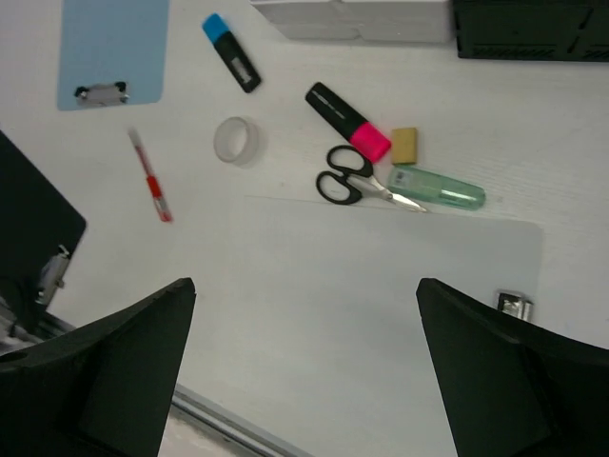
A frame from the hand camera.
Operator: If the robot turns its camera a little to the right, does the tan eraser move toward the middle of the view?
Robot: yes
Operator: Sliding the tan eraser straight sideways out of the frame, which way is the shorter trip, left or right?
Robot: right
